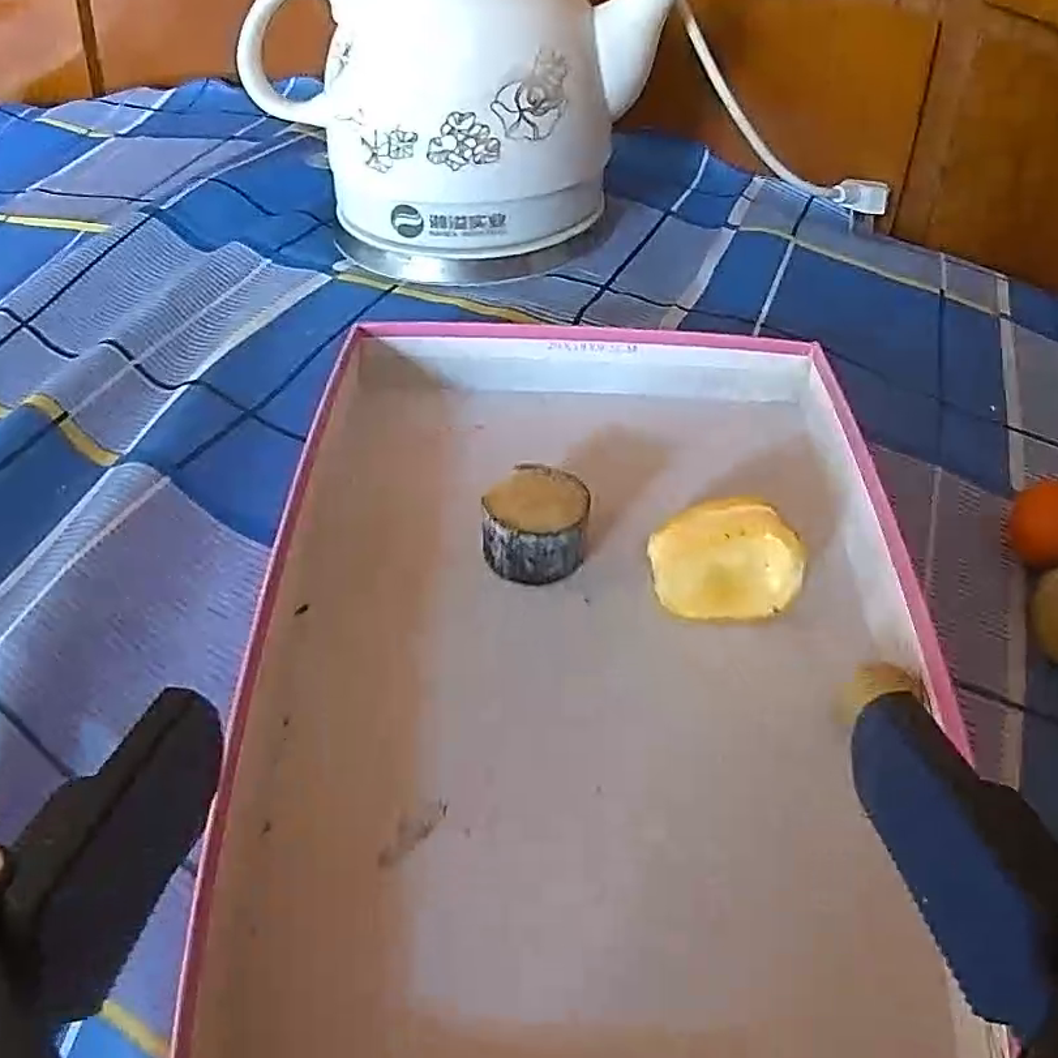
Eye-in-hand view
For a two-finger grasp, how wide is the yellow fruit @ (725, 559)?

approximately 1.9 in

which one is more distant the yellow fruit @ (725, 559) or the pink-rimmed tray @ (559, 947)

the yellow fruit

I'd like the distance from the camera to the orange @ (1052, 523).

approximately 10.1 in

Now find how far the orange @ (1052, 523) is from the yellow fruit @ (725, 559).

approximately 5.4 in

